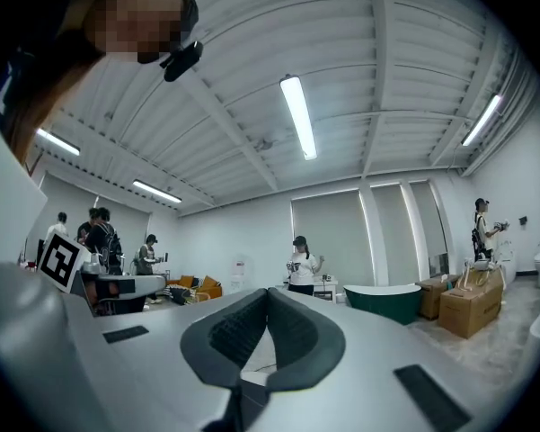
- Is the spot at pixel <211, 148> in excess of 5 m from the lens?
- no
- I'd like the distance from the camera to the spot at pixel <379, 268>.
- 2.19 m
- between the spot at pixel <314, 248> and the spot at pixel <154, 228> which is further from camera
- the spot at pixel <154, 228>
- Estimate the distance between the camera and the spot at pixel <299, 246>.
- 2.11 m
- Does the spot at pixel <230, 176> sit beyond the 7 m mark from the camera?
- no
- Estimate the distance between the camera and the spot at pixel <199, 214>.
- 4.53 m
